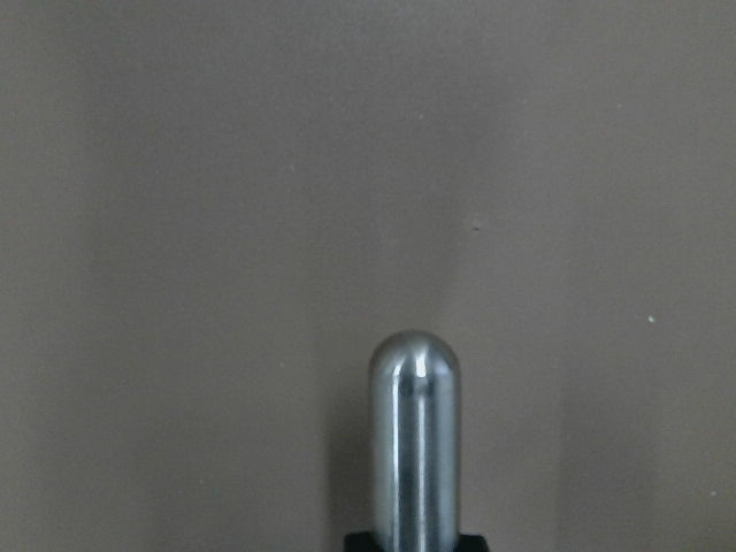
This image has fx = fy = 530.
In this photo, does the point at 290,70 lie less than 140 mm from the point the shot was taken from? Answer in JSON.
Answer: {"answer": false}
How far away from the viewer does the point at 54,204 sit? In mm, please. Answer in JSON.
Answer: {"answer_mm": 199}
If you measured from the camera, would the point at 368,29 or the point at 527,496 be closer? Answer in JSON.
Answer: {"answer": "point at 368,29"}
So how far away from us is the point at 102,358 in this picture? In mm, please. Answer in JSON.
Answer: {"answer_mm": 209}
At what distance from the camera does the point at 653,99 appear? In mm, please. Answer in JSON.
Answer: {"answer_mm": 204}
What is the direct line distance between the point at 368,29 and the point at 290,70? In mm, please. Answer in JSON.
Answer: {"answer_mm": 33}
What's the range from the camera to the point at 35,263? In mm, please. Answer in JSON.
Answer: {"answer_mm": 202}
